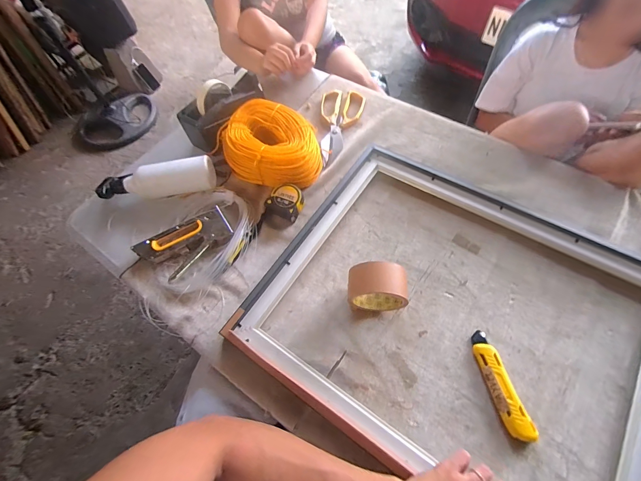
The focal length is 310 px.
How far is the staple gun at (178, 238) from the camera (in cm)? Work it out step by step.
Opposite edges: (141, 258), (238, 210)
True size ≈ 20.5 cm
Apparent size = √((238 - 141)² + (258 - 210)²) = 108 px
Depth = focal length · true size / apparent size = 310 · 20.5 / 108 = 58.8 cm
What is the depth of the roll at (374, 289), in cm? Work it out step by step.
Opposite edges: (347, 286), (407, 286)
True size ≈ 9.6 cm
Apparent size = 407 - 347 = 60 px
Depth = focal length · true size / apparent size = 310 · 9.6 / 60 = 49.6 cm
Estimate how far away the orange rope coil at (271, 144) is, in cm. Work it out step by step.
Opposite edges: (220, 143), (319, 144)
True size ≈ 21.3 cm
Apparent size = √((319 - 220)² + (144 - 143)²) = 99 px
Depth = focal length · true size / apparent size = 310 · 21.3 / 99 = 66.7 cm
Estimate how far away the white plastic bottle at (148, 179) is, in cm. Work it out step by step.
Opposite edges: (95, 190), (216, 171)
True size ≈ 25.7 cm
Apparent size = √((216 - 95)² + (190 - 171)²) = 122 px
Depth = focal length · true size / apparent size = 310 · 25.7 / 122 = 65.3 cm
